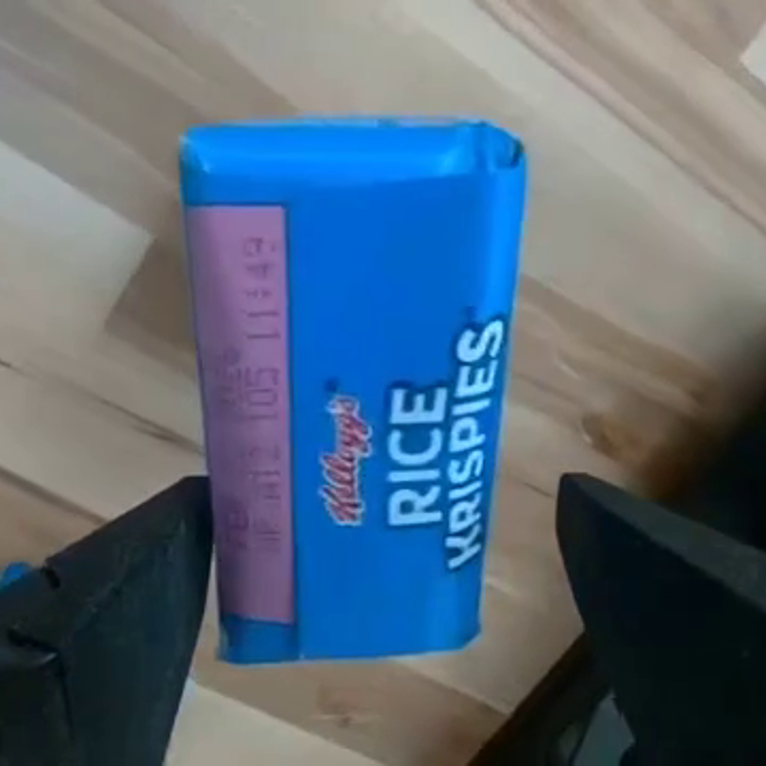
The true length of the blue printed cardboard cereal box, not its pixel size, is 0.071 metres.
The estimated width of the blue printed cardboard cereal box is 0.038 metres.
